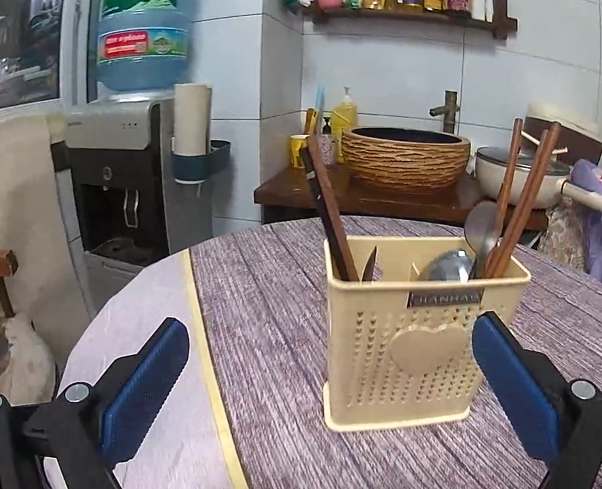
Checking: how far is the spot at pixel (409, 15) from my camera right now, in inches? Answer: ~36.8in
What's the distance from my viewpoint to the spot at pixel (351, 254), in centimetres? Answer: ~25.9cm
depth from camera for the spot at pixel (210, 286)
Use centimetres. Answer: ~46.5cm
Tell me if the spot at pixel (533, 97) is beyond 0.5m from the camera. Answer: yes
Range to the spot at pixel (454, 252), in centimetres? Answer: ~23.2cm
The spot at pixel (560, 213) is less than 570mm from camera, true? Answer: no
